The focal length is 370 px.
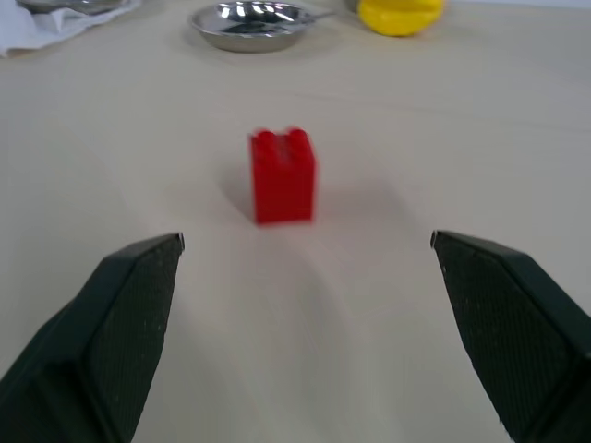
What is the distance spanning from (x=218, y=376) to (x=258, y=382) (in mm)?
14

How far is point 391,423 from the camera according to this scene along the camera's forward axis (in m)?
0.110

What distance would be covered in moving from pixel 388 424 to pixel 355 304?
4.9cm

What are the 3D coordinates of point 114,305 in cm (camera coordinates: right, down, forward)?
(-3.0, 1.5, 6.3)

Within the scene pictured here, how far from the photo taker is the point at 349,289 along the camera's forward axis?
0.157m

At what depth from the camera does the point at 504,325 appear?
70 millimetres

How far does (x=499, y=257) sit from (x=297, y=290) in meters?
0.096

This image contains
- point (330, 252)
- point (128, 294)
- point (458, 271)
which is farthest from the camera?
point (330, 252)

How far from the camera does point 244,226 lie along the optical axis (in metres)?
0.190

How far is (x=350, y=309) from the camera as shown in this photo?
0.149 metres

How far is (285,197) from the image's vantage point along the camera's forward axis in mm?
185

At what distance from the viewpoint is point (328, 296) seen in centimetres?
15.5

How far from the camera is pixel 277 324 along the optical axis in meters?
0.145

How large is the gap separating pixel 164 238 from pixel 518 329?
79 mm

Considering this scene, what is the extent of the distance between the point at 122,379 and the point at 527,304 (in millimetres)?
73

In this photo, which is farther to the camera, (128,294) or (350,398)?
(350,398)

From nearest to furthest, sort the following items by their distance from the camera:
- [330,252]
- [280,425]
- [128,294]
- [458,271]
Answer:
[128,294] → [458,271] → [280,425] → [330,252]

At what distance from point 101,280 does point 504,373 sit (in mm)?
79

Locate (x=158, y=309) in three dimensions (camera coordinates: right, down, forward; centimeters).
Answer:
(-3.0, 2.0, 8.3)

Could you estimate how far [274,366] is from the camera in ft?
0.429

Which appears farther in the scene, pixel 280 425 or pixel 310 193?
pixel 310 193

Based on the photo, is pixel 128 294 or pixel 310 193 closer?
pixel 128 294

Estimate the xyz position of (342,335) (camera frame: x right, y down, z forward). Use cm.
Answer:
(2.0, 4.4, 14.0)
